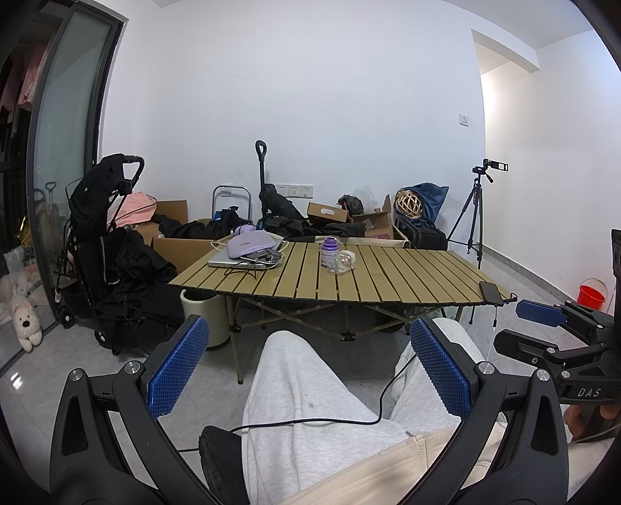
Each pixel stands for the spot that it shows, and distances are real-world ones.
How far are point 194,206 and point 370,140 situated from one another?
4.477 ft

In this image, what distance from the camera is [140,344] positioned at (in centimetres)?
91.3

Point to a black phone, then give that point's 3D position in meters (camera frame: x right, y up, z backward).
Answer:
[491,290], at (0.619, -0.146, -0.627)

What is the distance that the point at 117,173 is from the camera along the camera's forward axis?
0.710 m

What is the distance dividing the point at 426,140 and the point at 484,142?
1.902ft

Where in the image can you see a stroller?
[101,233]

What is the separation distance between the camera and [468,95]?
1.320 meters

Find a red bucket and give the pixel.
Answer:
(591, 295)

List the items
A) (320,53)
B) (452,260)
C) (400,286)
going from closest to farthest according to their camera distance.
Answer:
(400,286) < (452,260) < (320,53)

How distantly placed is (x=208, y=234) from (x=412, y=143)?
146.0 centimetres

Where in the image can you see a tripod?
(476, 218)

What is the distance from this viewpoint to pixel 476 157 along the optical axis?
4.762ft

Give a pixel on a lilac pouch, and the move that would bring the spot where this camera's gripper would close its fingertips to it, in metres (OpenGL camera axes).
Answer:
(252, 245), offset (-0.206, 0.043, -0.740)

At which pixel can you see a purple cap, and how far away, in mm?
(330, 240), 825 mm

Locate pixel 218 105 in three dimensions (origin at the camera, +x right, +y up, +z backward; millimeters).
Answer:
(-663, 1041, -1443)

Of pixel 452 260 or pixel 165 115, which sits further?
pixel 165 115

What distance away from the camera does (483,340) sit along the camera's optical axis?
1.051 meters

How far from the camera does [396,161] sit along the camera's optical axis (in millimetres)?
1510

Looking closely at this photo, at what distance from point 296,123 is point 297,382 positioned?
1.560 metres

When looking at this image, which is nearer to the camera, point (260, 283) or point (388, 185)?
point (260, 283)

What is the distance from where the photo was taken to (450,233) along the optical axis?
160.3cm

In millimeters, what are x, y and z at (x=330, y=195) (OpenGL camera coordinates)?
(146, 353, -1599)

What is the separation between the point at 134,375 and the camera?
0.061 metres
